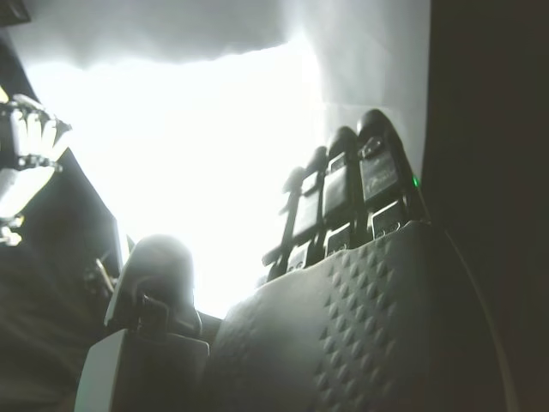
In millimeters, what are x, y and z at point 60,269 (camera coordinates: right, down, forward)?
(-738, 160, 884)

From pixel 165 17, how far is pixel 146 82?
0.337ft

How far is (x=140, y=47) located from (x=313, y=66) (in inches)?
10.36

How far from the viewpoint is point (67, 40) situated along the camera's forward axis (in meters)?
0.415

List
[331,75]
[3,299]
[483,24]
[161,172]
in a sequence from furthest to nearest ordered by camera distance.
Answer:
[3,299]
[161,172]
[331,75]
[483,24]

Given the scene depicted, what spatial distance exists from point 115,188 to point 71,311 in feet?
1.937

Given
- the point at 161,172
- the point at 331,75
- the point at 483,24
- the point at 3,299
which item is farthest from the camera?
the point at 3,299

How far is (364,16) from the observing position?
22.6cm

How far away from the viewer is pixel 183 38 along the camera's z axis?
0.363m

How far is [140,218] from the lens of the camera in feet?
2.210

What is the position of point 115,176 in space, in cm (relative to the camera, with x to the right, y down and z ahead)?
(-37.6, -9.1, 59.5)

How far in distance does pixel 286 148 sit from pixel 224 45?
0.149m

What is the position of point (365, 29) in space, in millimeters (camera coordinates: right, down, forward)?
(59, -156, 232)

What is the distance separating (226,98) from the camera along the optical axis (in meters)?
0.394

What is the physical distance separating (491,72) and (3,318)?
46.80 inches

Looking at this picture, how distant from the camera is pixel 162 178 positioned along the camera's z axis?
0.550 metres

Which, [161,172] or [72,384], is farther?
[72,384]

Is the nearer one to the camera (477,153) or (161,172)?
(477,153)

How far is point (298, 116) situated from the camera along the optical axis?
368 millimetres

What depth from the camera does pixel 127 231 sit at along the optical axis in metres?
0.732

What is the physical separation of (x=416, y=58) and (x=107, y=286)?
0.689 metres

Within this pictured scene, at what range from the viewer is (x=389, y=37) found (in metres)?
0.227

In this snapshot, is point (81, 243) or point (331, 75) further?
point (81, 243)
